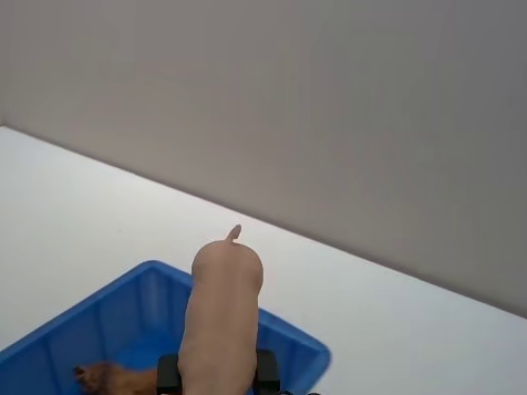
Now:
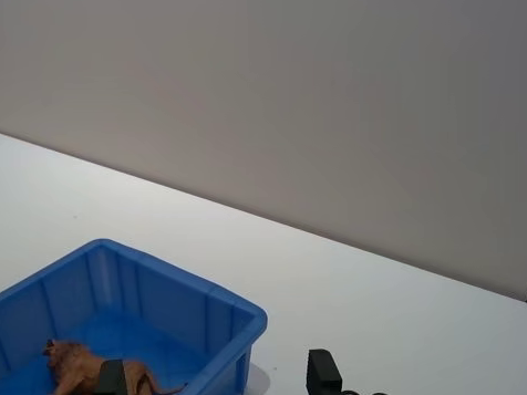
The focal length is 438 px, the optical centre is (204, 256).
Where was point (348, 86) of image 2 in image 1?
[405, 110]
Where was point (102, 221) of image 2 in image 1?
[141, 235]
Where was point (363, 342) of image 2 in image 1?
[418, 376]
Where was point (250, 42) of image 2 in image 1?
[304, 60]
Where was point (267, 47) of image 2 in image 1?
[321, 65]
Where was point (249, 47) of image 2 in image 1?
[302, 64]
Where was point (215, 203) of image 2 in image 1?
[255, 219]
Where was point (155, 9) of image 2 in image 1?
[204, 22]
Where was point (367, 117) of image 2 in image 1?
[423, 142]
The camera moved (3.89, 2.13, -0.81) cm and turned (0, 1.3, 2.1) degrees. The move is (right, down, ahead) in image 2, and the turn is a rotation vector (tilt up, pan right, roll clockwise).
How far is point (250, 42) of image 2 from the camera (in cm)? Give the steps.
Same point in image 1: (304, 60)
Lens distortion: small
Without the rotation = (304, 60) rotated by (0, -1.3, -2.1) degrees = (286, 58)
Shift in x = 286 - 250 = 36 px
Pixels from centre = 286 - 204 = 82 px
Depth = (focal length * move right - pixels from centre * move ahead) / shift = (438 * 3.89 - 82 * (-0.81)) / 36 = (1703.82 - (-66.42)) / 36 = 1770.24 / 36 = 49.2 cm
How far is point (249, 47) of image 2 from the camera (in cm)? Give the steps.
Same point in image 1: (302, 64)
Lens distortion: small
Without the rotation = (302, 64) rotated by (0, -1.3, -2.1) degrees = (285, 62)
Shift in x = 285 - 249 = 36 px
Pixels from centre = 285 - 204 = 81 px
Depth = (focal length * move right - pixels from centre * move ahead) / shift = (438 * 3.89 - 81 * (-0.81)) / 36 = (1703.82 - (-65.61)) / 36 = 1769.43 / 36 = 49.2 cm
